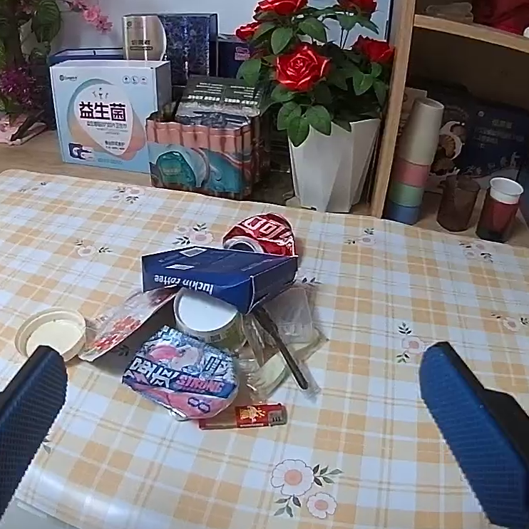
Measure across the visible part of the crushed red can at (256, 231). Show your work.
Real size ≈ 9.4 cm
Opposite edges: (229, 228), (294, 237)
Apparent size = √((294 − 229)² + (237 − 228)²) = 66 px
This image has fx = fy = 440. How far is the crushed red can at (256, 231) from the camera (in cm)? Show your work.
Distance = focal length × real size / apparent size = 440 × 9.4 / 66 = 62.7 cm
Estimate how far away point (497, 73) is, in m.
0.83
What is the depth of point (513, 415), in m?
0.07
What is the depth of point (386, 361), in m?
0.48
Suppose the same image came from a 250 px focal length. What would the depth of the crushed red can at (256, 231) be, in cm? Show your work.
Distance = focal length × real size / apparent size = 250 × 9.4 / 66 = 35.6 cm
